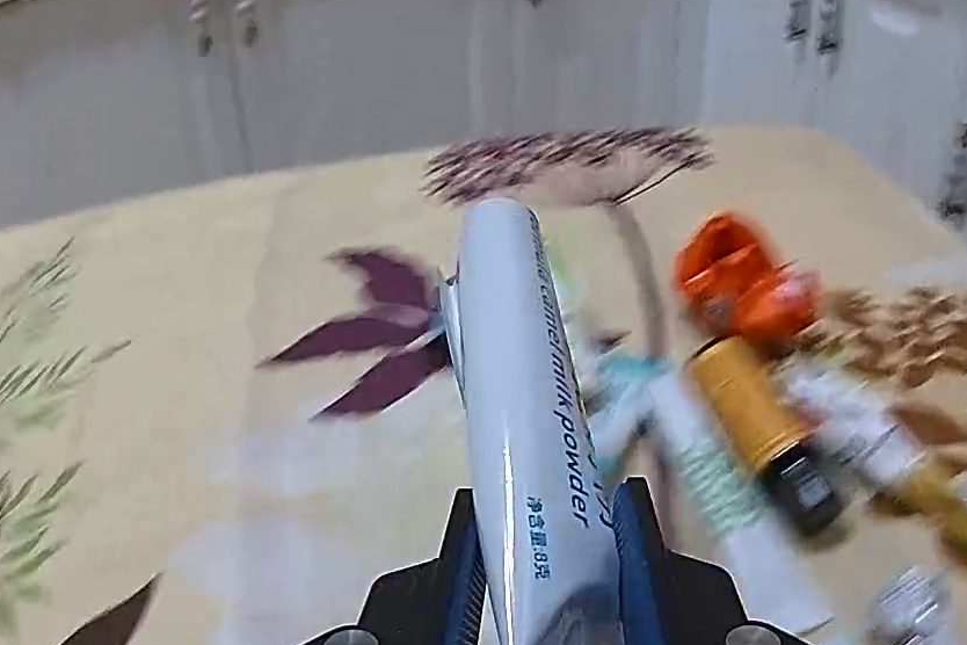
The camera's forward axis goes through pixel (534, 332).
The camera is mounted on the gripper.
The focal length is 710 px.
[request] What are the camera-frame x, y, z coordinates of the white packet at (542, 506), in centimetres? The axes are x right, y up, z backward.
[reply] [-0.1, -2.6, -10.5]
